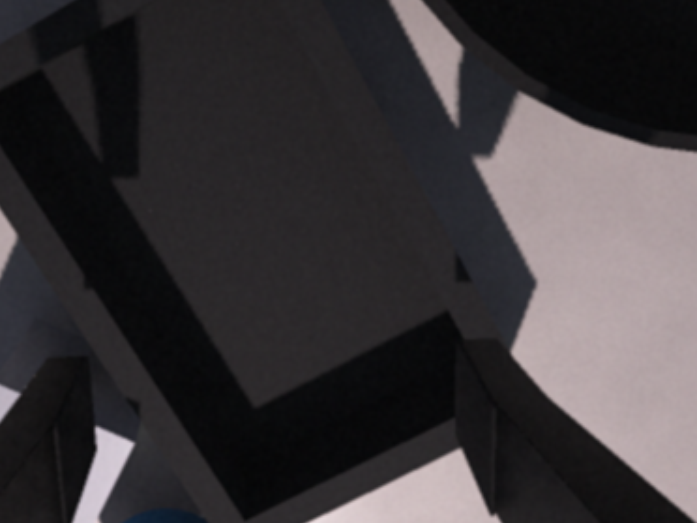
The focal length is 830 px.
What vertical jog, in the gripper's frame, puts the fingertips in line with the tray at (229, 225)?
Up by 2 centimeters
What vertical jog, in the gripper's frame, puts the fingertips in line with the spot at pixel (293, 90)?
Up by 5 centimeters
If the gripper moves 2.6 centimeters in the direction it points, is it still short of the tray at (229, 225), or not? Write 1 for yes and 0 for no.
1
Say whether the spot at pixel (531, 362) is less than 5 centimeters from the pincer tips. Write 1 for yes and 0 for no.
0
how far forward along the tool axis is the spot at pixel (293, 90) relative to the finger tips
5 centimeters
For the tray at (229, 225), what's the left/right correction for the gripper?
Left by 1 centimeter
